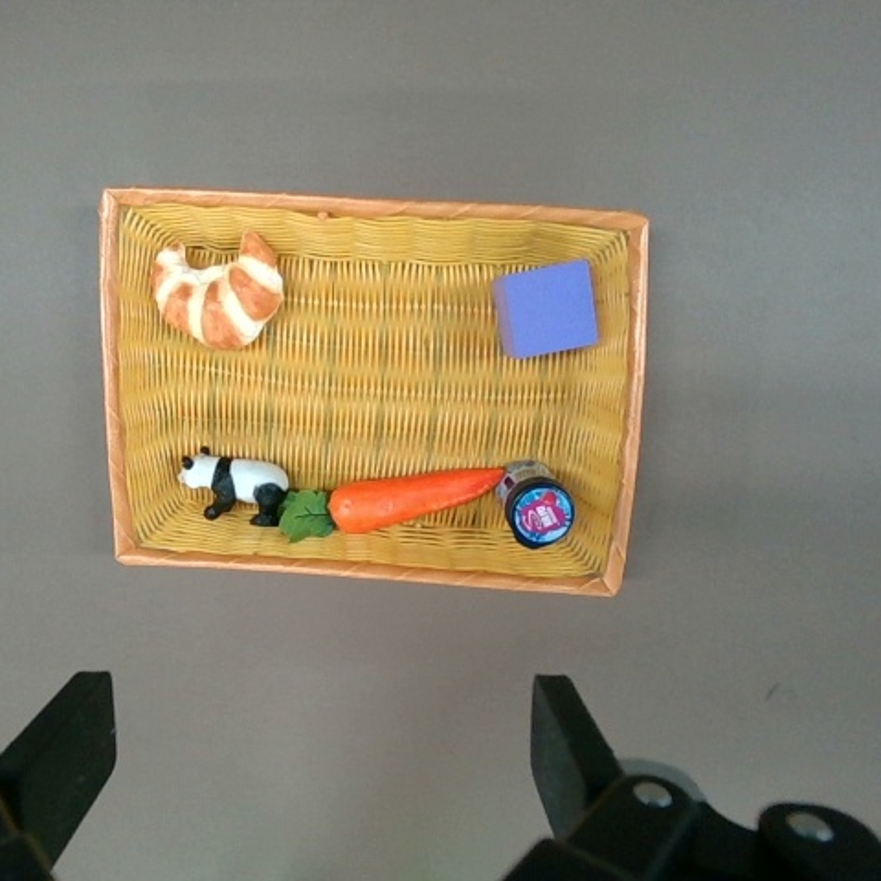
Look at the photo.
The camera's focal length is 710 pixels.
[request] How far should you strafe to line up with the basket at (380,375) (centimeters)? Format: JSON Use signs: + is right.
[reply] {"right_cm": 2.0}
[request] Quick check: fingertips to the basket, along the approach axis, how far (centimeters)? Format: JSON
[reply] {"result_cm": 42.6}
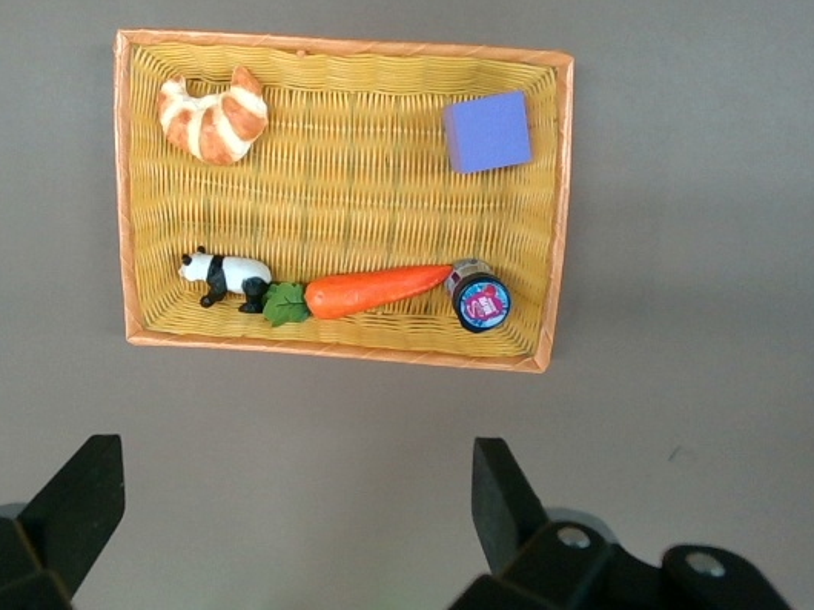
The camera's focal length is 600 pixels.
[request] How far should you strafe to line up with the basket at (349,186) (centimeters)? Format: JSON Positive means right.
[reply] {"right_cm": 2.3}
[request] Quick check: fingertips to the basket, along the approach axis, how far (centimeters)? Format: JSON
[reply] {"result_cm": 42.6}
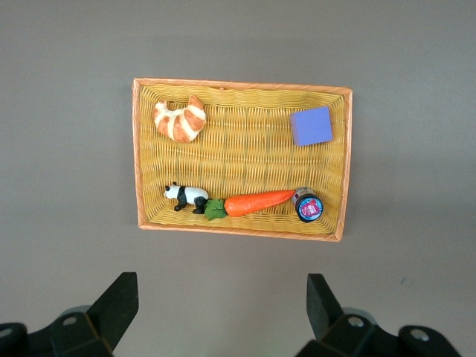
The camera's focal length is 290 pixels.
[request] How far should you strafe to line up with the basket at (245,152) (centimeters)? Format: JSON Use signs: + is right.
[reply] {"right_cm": 2.0}
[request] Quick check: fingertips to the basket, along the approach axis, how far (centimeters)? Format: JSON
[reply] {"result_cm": 43.1}
